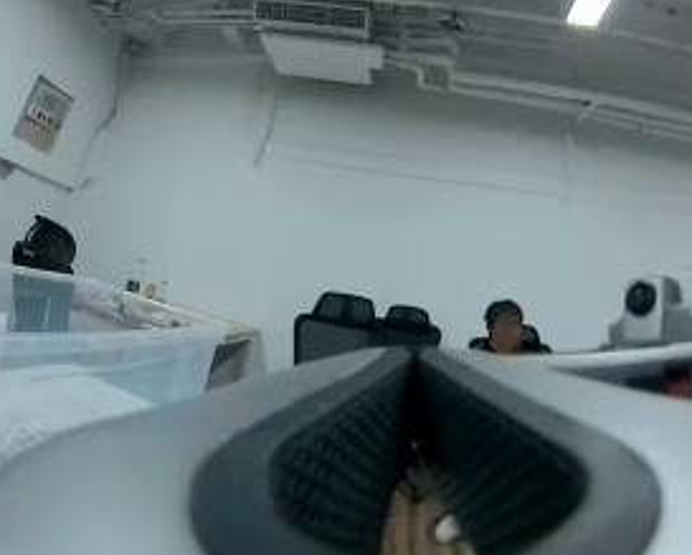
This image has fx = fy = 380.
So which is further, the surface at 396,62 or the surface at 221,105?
The surface at 221,105

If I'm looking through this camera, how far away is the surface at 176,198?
3.21 m

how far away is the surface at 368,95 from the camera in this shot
3.03 m

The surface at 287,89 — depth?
3.13 m

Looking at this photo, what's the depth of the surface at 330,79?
2.90 m

